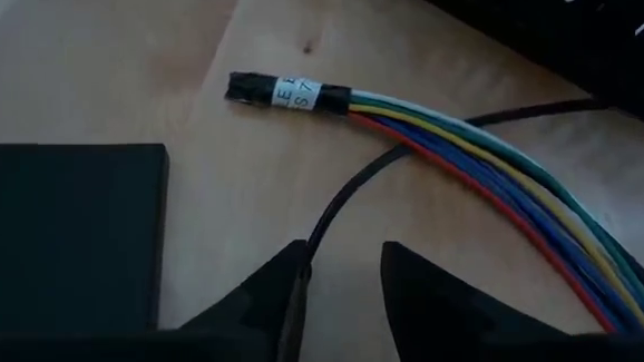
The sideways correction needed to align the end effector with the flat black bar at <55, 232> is 0.082 m to the left.
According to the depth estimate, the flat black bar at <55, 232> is 0.101 m from the camera.
